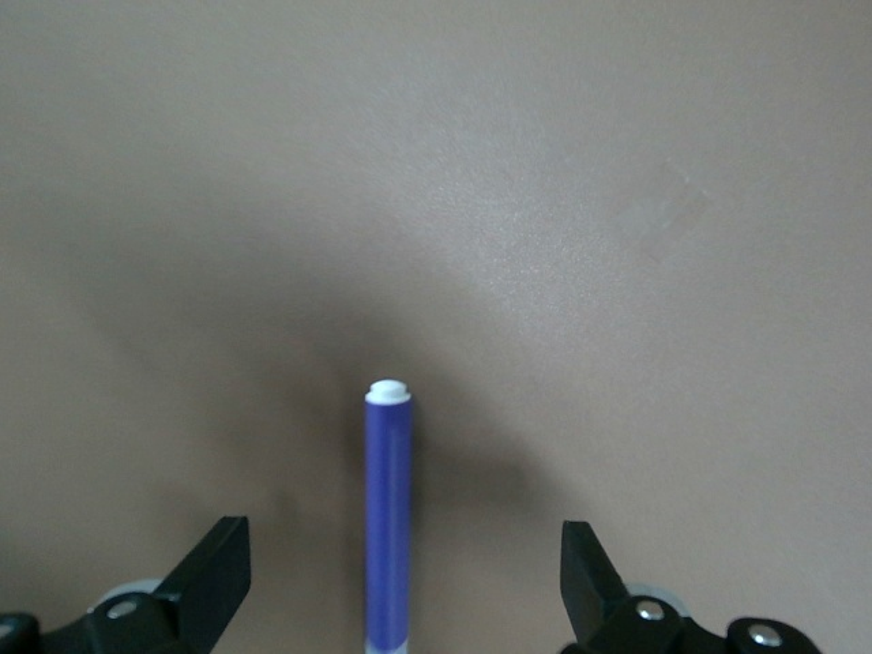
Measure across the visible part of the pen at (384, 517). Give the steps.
Physical span ≈ 1.5 cm
Endpoints: (365, 517), (410, 517)
Span in pixels = 410 − 365 = 45 px
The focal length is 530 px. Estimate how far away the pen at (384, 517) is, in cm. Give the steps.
Depth = focal length × physical span / span in pixels = 530 × 1.5 / 45 = 17.7 cm
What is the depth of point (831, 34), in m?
0.163
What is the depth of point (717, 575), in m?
0.188
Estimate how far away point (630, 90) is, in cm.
16.4
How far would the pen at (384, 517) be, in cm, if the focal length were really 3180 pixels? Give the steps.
Depth = focal length × physical span / span in pixels = 3180 × 1.5 / 45 = 106.0 cm
